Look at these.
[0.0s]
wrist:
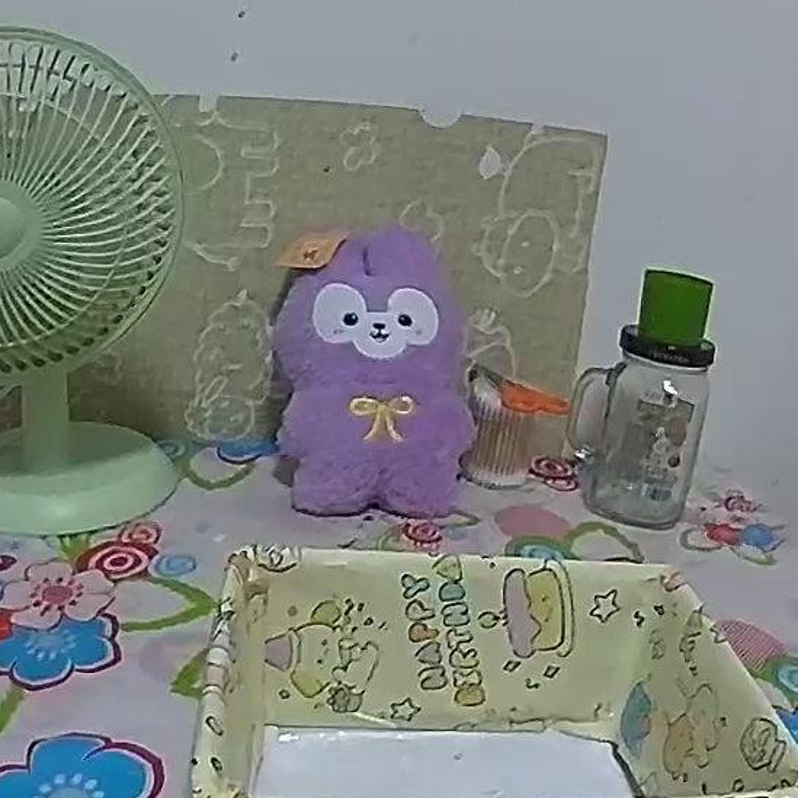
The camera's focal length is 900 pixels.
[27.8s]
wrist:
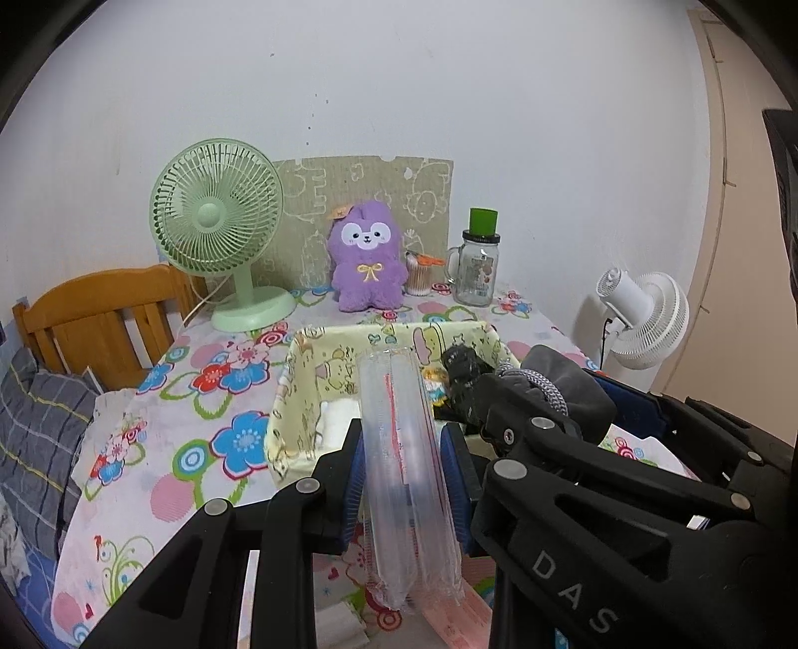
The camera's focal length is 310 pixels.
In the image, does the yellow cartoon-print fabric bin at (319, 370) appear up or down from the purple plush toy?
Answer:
Down
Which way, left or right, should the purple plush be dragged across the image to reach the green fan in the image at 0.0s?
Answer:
Left
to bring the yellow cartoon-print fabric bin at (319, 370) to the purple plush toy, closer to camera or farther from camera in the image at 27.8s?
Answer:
Farther
